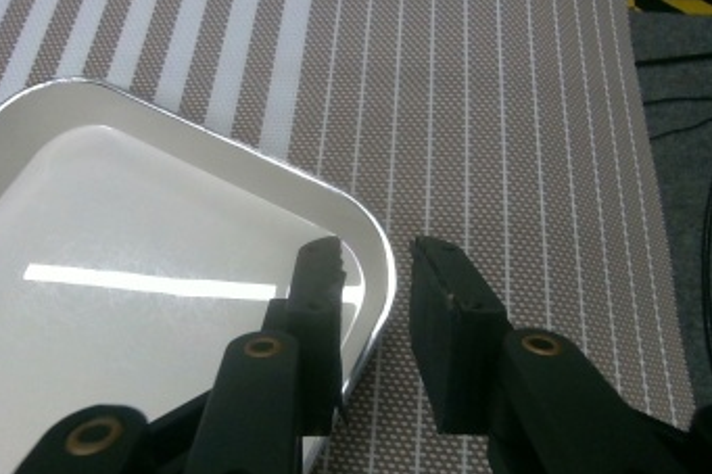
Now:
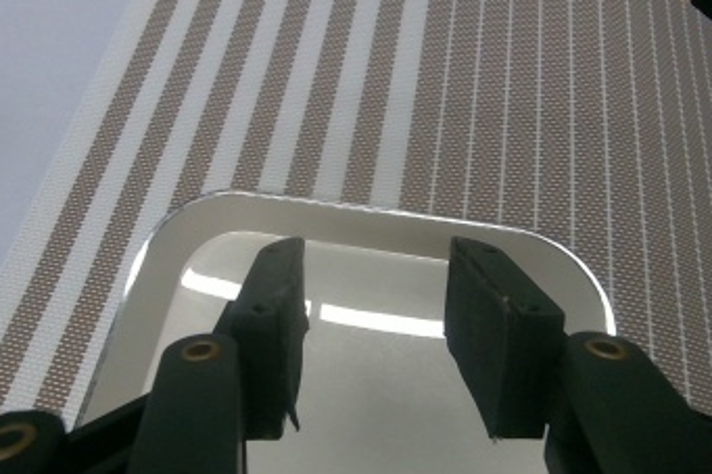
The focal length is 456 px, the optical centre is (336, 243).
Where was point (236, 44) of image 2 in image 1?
[103, 37]
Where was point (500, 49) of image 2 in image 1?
[391, 28]
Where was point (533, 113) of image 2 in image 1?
[426, 98]
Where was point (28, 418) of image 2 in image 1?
on the gripper
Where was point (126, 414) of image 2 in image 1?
on the gripper
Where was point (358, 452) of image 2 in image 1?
out of view
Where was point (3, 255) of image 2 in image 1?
out of view
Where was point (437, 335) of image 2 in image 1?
hidden
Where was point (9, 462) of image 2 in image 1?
on the gripper
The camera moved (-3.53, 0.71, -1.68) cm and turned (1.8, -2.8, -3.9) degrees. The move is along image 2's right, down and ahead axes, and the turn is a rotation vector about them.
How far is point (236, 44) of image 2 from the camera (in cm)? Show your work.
Same point in image 1: (103, 37)
Lens distortion: small
Without the rotation = (103, 37) rotated by (-1.8, 2.8, 3.9) degrees = (147, 44)
Shift in x = 147 - 236 = -89 px
Pixels from centre = 147 - 336 = -189 px
Depth = (focal length * move right - pixels from centre * move ahead) / shift = (456 * (-3.53) - (-189) * (-1.68)) / (-89) = (-1609.68 - 317.52) / (-89) = -1927.2 / (-89) = 21.7 cm
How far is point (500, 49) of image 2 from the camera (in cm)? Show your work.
Same point in image 1: (391, 28)
Lens distortion: small
Without the rotation = (391, 28) rotated by (-1.8, 2.8, 3.9) degrees = (427, 49)
Shift in x = 427 - 500 = -73 px
Pixels from centre = 427 - 336 = 91 px
Depth = (focal length * move right - pixels from centre * move ahead) / shift = (456 * (-3.53) - 91 * (-1.68)) / (-73) = (-1609.68 - (-152.88)) / (-73) = -1456.8 / (-73) = 20.0 cm
